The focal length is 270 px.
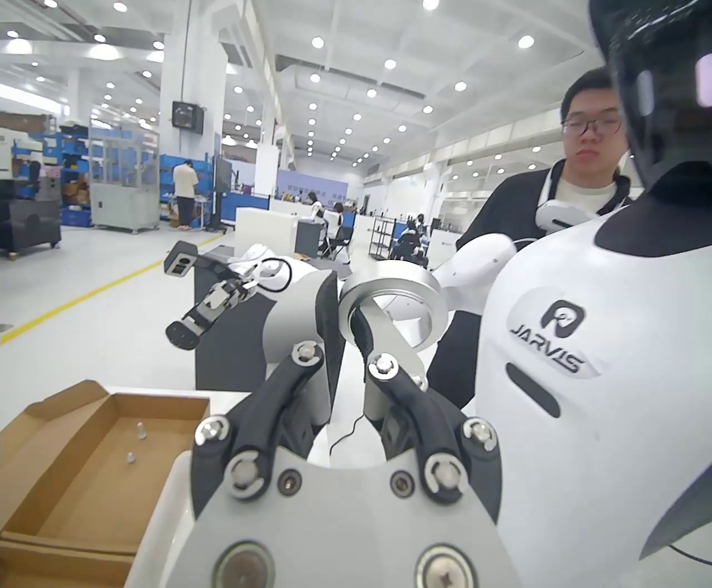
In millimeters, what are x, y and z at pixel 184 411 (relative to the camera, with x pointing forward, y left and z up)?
(612, 382, -269)

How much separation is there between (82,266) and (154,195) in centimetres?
269.2

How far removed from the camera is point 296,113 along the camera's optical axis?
6758 millimetres

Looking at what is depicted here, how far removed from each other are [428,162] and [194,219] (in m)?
5.857

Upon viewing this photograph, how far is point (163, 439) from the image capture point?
562 mm

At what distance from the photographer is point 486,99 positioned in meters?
5.408

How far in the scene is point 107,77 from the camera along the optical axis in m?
5.001

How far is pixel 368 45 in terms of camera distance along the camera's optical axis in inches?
179.76

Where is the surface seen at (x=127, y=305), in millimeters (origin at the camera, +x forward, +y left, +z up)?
(2461, 2106, -77)

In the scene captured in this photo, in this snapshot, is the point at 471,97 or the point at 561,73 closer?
the point at 561,73

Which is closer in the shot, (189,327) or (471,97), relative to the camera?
(189,327)

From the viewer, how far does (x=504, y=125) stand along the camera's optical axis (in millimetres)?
6007

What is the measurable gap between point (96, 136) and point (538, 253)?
6730 mm

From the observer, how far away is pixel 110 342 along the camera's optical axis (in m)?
1.927

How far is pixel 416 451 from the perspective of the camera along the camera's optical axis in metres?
0.068

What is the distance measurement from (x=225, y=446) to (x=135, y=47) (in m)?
8.235

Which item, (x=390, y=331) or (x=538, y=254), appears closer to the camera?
(x=390, y=331)
